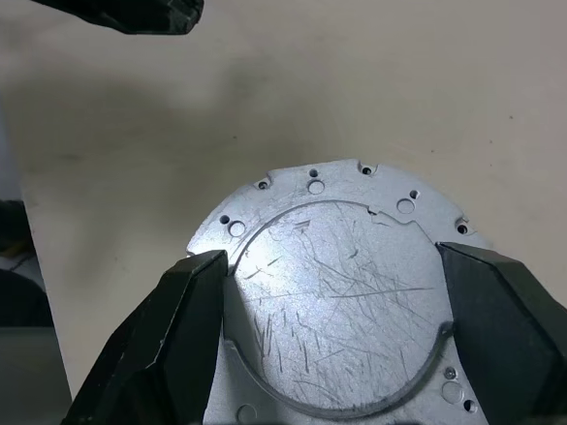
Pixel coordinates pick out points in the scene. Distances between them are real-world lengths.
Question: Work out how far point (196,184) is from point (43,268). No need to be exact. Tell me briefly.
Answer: Looks like 6 centimetres.

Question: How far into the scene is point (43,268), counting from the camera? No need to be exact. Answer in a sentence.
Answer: That's 14 centimetres.

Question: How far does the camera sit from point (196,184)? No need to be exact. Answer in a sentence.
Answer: Its depth is about 15 centimetres.

